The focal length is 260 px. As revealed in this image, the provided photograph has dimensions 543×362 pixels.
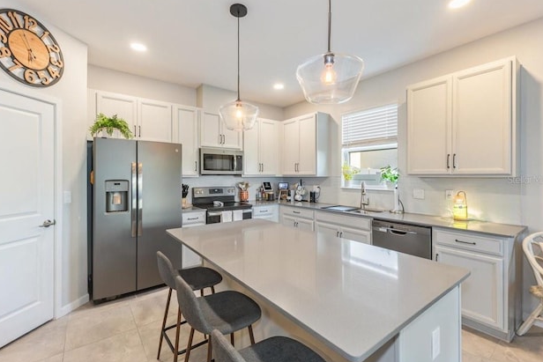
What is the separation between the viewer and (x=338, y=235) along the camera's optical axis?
3457 millimetres

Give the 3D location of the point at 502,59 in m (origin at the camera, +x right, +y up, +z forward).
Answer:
(2.14, 1.13, 2.40)

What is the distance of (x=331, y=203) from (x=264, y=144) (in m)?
1.58

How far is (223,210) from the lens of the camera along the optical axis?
380 centimetres

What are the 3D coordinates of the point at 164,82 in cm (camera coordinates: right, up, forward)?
(-164, 152, 392)

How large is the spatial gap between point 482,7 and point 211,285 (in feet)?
10.5

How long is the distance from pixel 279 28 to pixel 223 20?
551mm

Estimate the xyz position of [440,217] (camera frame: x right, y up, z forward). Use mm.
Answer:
(1941, -414, 2972)

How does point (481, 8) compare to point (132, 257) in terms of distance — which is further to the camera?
point (132, 257)

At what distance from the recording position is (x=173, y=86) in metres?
4.01

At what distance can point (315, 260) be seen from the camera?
1550 millimetres

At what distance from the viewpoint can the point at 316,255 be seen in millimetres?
1637

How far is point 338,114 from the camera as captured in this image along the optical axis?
4176mm

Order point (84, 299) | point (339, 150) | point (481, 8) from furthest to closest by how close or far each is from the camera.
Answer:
point (339, 150) > point (84, 299) > point (481, 8)

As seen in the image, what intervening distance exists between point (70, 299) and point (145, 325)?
0.95 metres

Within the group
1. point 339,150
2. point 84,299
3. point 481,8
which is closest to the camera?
point 481,8

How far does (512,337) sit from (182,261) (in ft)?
11.5

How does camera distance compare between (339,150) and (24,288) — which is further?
(339,150)

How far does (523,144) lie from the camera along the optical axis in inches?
96.0

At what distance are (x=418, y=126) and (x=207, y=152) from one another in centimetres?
287

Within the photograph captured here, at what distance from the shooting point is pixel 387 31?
101 inches

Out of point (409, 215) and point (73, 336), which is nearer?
point (73, 336)

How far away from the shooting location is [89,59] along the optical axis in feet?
10.4
